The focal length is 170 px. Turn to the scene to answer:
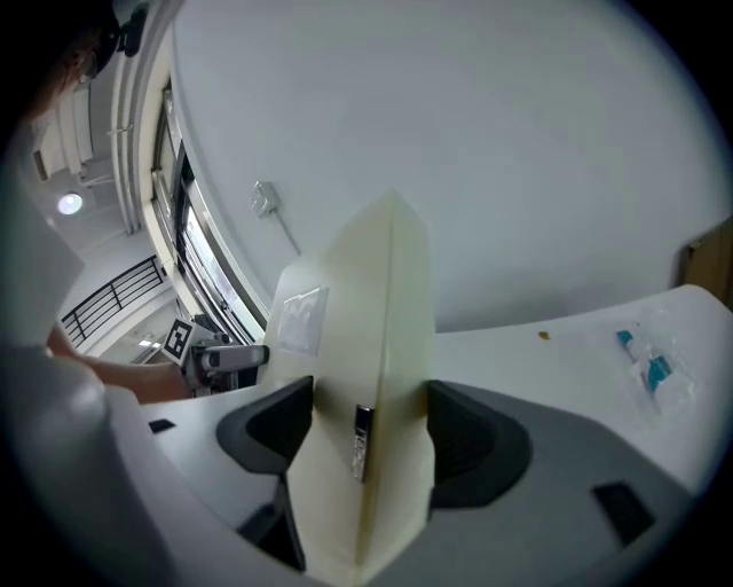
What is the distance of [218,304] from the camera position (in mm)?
1812

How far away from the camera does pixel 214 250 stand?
126.0 cm

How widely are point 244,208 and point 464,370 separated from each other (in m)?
0.794

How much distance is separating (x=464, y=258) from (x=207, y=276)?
8.342 ft

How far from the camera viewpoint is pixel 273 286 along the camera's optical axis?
659 millimetres

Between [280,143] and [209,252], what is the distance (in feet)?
5.916

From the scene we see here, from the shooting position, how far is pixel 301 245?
49.7 centimetres

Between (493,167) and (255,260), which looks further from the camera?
(255,260)

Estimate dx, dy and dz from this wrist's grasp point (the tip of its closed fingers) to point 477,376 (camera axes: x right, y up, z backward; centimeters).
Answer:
(16.2, -6.6, -10.2)

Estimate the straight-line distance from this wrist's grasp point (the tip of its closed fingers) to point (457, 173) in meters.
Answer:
0.352

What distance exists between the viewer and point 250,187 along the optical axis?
46.6 cm

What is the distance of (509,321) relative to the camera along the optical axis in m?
0.338

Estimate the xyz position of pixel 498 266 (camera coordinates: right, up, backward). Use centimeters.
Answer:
(26.5, 5.5, -30.0)

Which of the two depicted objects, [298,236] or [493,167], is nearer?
[493,167]

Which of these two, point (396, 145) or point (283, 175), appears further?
point (283, 175)

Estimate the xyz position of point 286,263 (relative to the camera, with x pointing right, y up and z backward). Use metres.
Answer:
(-0.279, 0.105, -0.559)

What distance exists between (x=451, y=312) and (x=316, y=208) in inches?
16.96

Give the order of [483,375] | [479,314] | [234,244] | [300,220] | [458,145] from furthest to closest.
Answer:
[234,244], [300,220], [479,314], [458,145], [483,375]

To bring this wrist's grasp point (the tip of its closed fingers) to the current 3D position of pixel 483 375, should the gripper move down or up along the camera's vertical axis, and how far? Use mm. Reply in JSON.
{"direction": "down", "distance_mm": 63}

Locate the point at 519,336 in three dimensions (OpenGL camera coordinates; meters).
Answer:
(0.242, -0.069, -0.220)

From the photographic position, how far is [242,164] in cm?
43.1

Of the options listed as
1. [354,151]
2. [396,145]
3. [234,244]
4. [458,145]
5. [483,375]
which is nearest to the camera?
[483,375]

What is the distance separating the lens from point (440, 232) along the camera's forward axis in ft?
1.057

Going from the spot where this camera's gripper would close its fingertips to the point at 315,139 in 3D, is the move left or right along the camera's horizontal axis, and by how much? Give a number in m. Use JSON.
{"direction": "left", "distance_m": 0.117}

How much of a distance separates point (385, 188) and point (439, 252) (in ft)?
0.573

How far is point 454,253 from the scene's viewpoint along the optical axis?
330mm

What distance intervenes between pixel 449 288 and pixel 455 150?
278mm
